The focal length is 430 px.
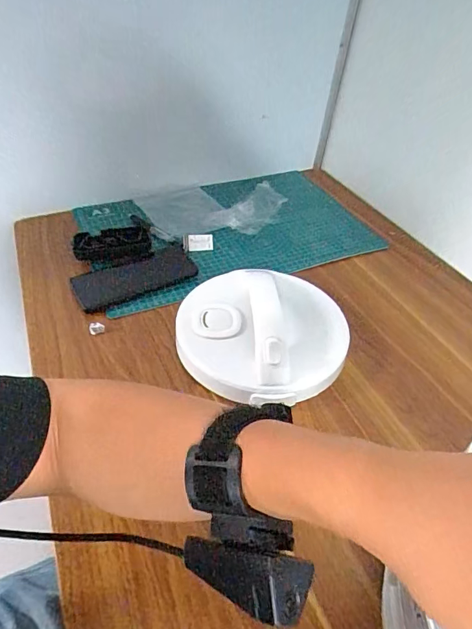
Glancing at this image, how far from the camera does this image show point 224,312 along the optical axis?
0.511 metres

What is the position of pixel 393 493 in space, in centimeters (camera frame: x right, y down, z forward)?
(5.8, 6.6, 16.0)

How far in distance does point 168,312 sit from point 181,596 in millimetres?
322

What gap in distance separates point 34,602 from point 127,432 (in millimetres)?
323

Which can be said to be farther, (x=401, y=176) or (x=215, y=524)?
(x=401, y=176)

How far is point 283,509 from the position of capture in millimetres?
200

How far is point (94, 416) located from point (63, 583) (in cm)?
16.2

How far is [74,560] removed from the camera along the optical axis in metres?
0.339

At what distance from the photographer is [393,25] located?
0.806 meters

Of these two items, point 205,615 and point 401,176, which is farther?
point 401,176

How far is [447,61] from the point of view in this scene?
36.10 inches

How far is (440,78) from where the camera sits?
969mm

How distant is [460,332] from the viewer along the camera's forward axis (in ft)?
1.862

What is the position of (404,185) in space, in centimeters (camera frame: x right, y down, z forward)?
(48.8, -37.5, 125.3)

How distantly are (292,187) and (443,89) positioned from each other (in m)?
0.539

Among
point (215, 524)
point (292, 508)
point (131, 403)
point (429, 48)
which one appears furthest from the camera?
point (429, 48)

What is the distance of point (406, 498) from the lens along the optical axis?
0.157 meters

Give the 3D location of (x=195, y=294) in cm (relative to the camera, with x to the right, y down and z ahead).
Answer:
(-5.1, -2.6, 54.2)

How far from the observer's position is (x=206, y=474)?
220 millimetres

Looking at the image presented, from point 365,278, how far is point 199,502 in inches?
18.50

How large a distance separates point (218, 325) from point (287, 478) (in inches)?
12.41

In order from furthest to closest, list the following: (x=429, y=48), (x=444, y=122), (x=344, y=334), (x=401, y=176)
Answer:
(x=401, y=176) > (x=444, y=122) > (x=429, y=48) > (x=344, y=334)

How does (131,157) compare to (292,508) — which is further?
(131,157)
